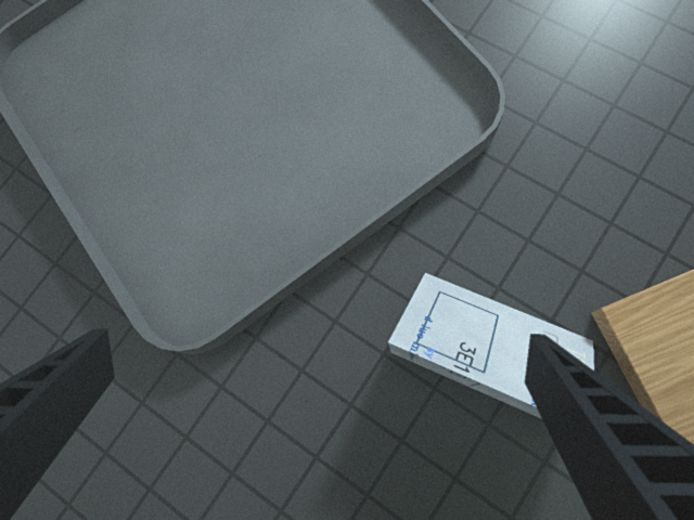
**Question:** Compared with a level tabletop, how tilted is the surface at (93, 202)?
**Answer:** ~0°

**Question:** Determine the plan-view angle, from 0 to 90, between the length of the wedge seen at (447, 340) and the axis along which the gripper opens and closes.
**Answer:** ~23°

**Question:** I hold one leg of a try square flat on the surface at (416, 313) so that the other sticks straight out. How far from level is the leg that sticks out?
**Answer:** ~42°

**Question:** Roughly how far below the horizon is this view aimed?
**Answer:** ~75°

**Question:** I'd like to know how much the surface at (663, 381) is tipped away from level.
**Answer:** ~0°

